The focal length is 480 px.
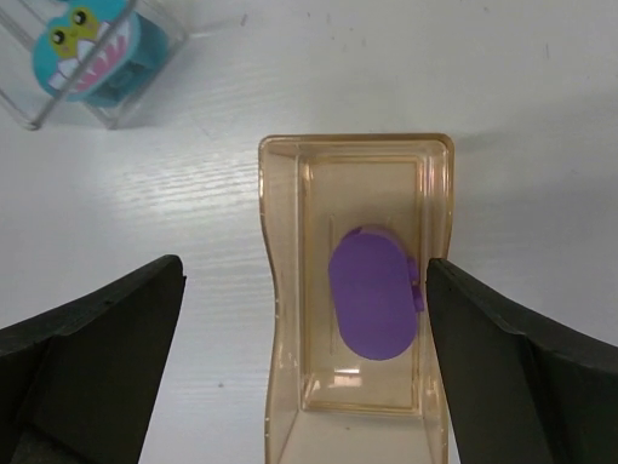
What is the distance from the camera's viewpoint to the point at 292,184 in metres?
0.26

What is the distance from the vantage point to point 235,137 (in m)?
0.27

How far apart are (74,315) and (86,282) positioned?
0.21 metres

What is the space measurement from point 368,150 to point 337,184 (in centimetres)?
2.5

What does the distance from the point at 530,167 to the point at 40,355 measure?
0.769ft

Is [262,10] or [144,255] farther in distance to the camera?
[144,255]

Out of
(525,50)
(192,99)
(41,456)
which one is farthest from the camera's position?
(192,99)

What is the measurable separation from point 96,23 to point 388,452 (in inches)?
10.24

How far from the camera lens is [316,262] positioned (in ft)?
0.87

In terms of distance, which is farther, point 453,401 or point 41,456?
point 453,401

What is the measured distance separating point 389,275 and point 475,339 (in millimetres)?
123

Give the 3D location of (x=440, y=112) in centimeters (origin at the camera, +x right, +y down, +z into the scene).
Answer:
(6.9, -6.3, 24.6)

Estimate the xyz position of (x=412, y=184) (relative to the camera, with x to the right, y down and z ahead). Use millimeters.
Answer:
(55, -25, 252)

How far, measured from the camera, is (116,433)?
107 millimetres

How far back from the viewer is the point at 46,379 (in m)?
0.08

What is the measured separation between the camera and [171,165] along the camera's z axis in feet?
0.90

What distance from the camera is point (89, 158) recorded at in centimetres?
28.0

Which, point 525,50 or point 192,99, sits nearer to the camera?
point 525,50

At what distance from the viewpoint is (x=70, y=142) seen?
28.1cm

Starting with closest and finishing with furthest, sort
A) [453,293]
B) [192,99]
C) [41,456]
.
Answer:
[41,456] < [453,293] < [192,99]

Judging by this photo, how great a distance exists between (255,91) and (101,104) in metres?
0.09

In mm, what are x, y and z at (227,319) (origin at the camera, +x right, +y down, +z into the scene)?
(-47, 50, 281)

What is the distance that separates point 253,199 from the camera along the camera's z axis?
268 millimetres
